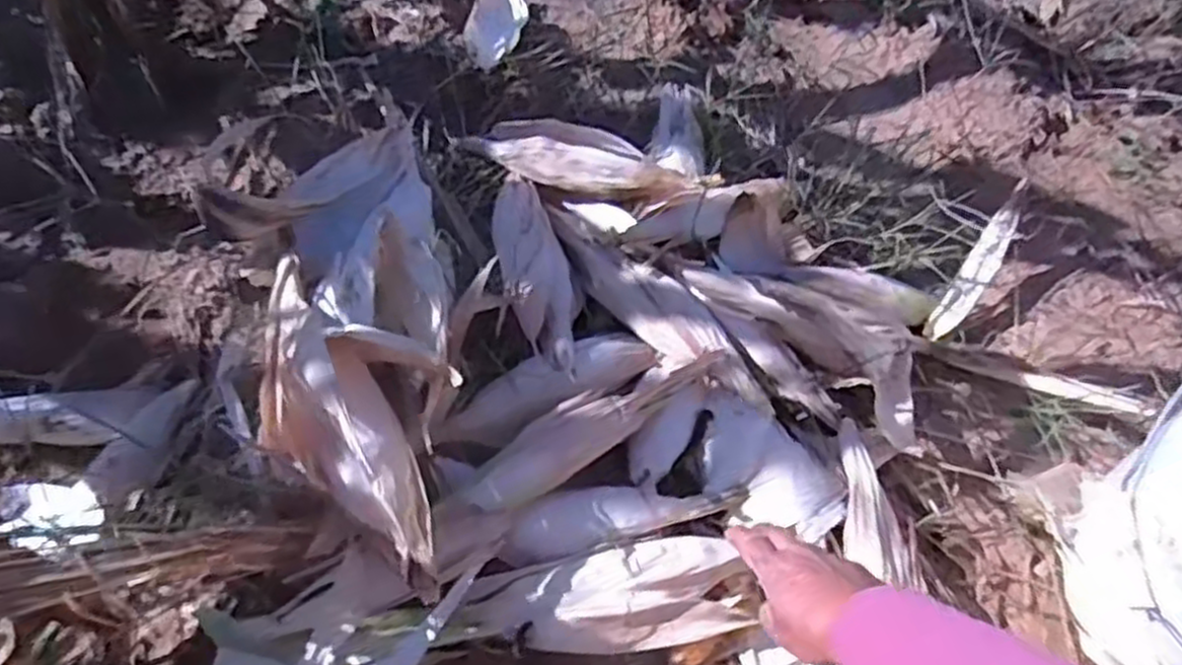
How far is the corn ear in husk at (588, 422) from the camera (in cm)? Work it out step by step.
Opposite edges: (483, 510), (710, 351)
Real size ~ 23.6 cm
Size in the image = sqrt((710 - 483)**2 + (510 - 351)**2) = 277 px
Focal length ~ 790 px
Distance from the camera = focal length * real size / size in the image = 790 * 23.6 / 277 = 67.3 cm
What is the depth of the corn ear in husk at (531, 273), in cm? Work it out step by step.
Opposite edges: (499, 193), (573, 362)
Real size ~ 17.5 cm
Size in the image = sqrt((573 - 499)**2 + (362 - 193)**2) = 184 px
Distance from the camera = focal length * real size / size in the image = 790 * 17.5 / 184 = 75.1 cm
